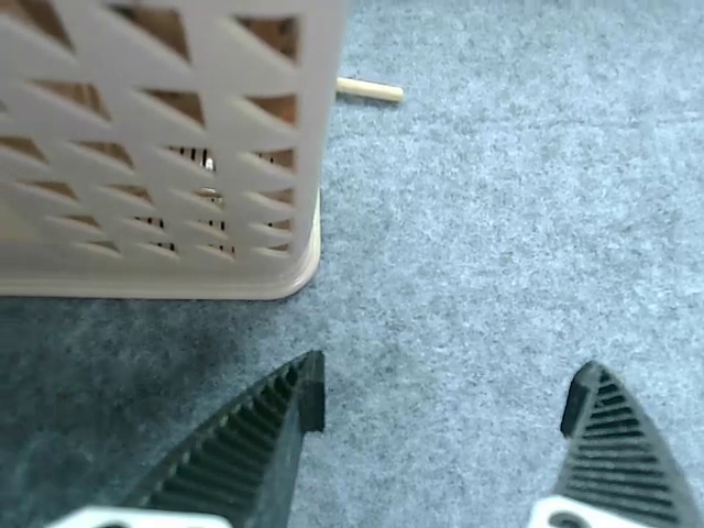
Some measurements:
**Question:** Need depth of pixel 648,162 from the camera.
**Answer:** 8.8 in

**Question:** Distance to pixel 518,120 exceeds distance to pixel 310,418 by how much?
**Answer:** 4.3 in

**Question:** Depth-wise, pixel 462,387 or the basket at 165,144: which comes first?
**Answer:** the basket at 165,144

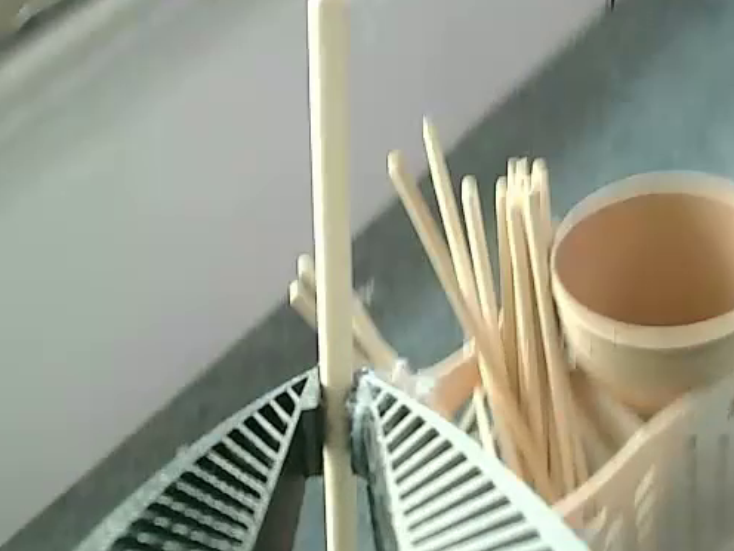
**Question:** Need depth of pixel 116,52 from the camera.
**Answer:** 16.7 in

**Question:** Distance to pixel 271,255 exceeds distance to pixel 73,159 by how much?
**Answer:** 4.9 in

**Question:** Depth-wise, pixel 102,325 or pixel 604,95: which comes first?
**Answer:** pixel 102,325

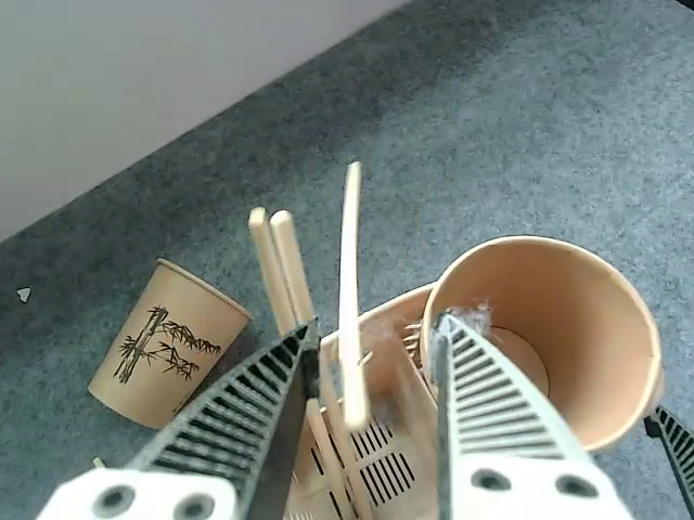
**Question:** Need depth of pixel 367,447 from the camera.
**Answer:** 11.5 in

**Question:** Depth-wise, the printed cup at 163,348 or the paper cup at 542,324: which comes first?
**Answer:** the paper cup

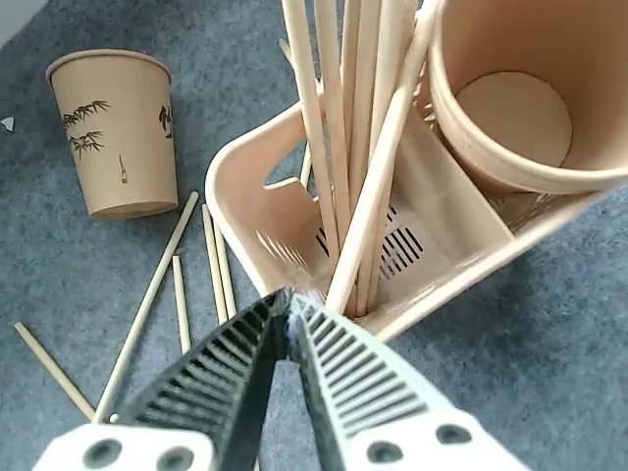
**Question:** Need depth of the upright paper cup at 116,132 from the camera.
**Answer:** 10.3 in

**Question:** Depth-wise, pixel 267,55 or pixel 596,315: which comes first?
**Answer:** pixel 596,315

